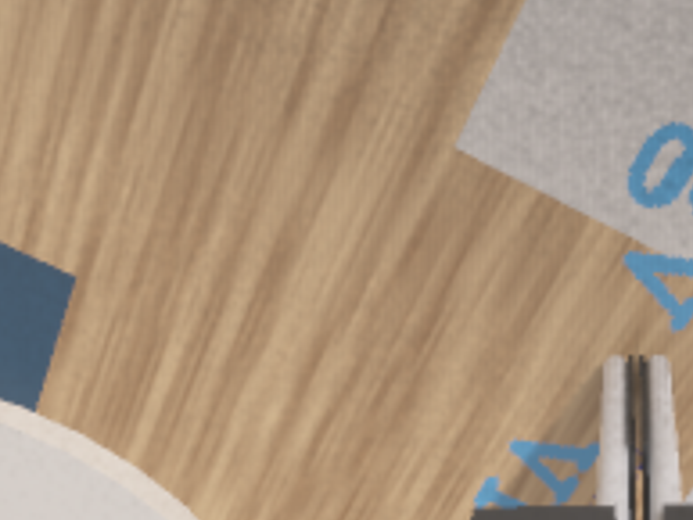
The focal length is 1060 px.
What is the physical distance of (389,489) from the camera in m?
0.16

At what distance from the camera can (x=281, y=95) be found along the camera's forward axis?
0.434 ft

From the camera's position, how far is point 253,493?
0.543ft

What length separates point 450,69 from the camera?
0.406 feet

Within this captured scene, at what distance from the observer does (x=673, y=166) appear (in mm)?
120

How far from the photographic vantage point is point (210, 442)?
163 millimetres
